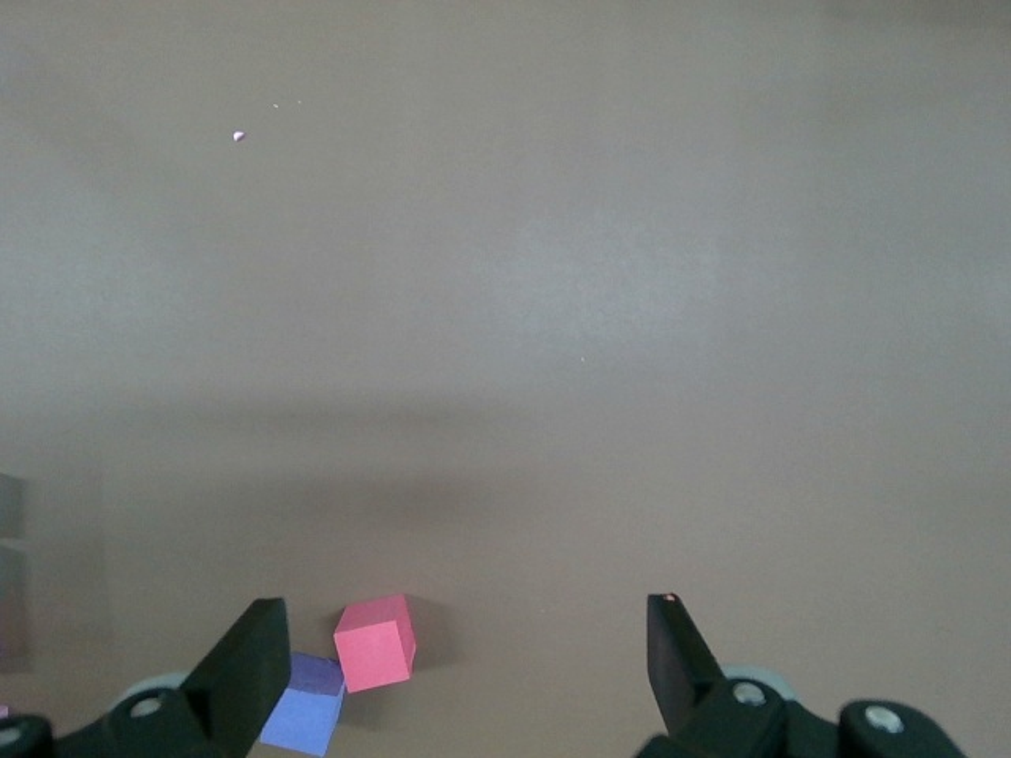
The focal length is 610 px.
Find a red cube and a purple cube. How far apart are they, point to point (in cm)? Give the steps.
Red cube: pixel (378, 643), depth: about 55.7 cm
Purple cube: pixel (305, 706), depth: about 56.4 cm
Gap in the image plane: about 9.3 cm
Depth gap = 56.4 - 55.7 = 0.7 cm
Total distance = sqrt(gap in the image plane^2 + depth gap^2) = sqrt(9.3^2 + 0.7^2) = 9.3 cm
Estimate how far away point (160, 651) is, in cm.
61.8
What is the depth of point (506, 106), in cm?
57.9
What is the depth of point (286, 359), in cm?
59.7
